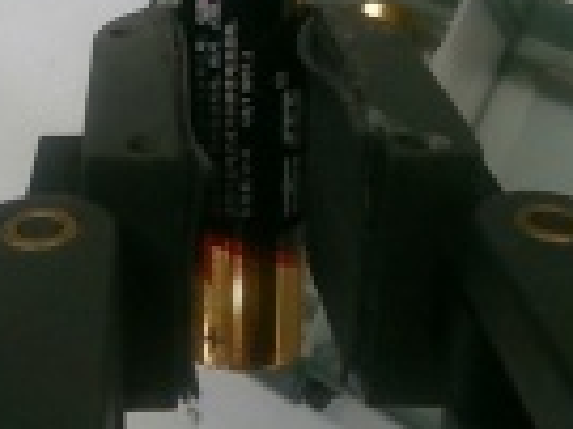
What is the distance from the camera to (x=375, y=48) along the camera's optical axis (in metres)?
0.091

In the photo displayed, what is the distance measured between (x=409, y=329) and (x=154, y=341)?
0.072 ft

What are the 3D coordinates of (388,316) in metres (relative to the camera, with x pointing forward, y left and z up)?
(0.082, -0.008, -0.008)

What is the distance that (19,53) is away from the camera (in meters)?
0.214

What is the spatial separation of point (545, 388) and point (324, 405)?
12.2 cm

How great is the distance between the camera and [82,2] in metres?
0.209

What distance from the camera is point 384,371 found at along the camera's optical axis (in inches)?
3.33

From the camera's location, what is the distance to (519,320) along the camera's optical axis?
0.069m

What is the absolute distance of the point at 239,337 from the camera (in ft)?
0.318

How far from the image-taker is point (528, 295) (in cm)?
6.9

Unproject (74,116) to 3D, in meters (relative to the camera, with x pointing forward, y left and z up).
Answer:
(0.207, 0.049, 0.022)

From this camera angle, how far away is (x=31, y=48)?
213 millimetres

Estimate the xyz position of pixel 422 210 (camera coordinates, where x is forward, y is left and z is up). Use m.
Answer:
(0.079, -0.011, 0.001)

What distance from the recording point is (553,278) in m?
0.071
